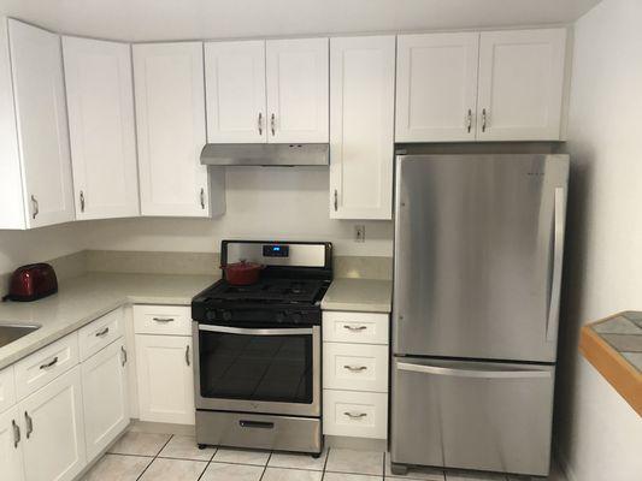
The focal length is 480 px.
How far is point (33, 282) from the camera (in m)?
2.594
